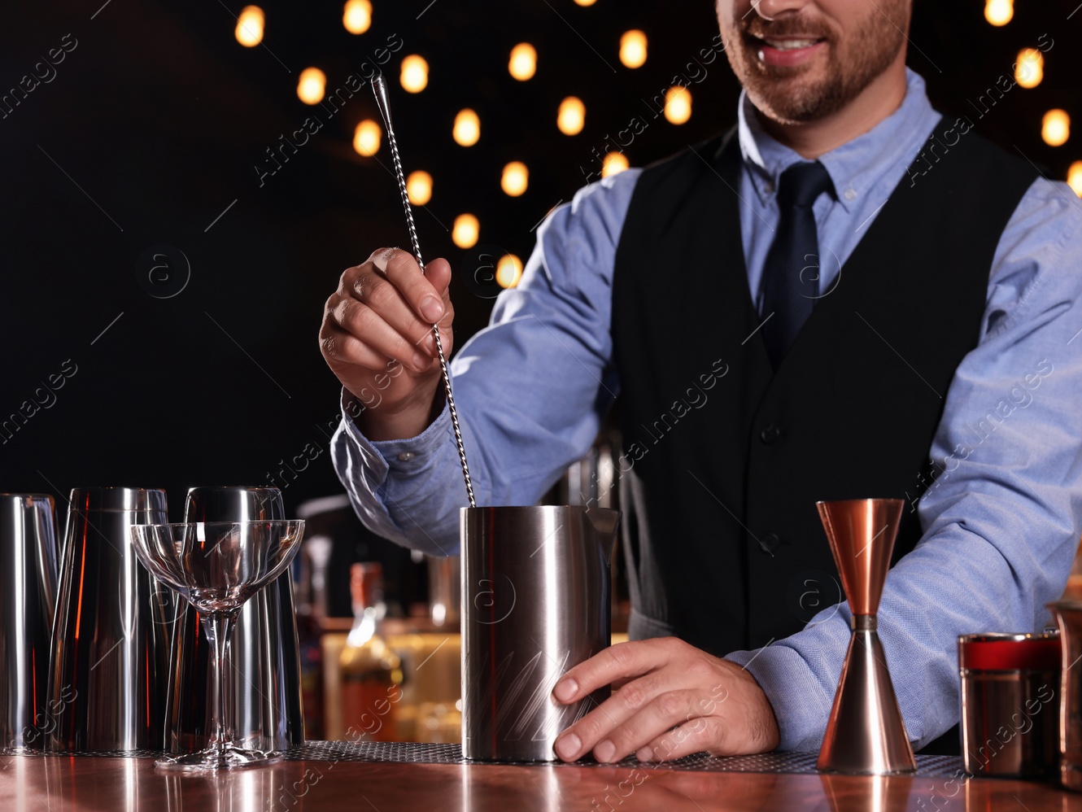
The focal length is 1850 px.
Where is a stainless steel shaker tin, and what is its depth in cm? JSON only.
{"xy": [110, 626], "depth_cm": 122.3}
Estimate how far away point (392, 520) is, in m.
1.52
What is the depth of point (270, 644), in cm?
119.8
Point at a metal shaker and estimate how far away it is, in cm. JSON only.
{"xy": [250, 647], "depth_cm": 118.9}
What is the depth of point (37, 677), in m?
1.24
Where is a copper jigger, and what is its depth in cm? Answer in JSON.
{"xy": [865, 660], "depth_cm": 105.8}
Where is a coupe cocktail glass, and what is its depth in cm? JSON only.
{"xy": [218, 604], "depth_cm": 111.9}
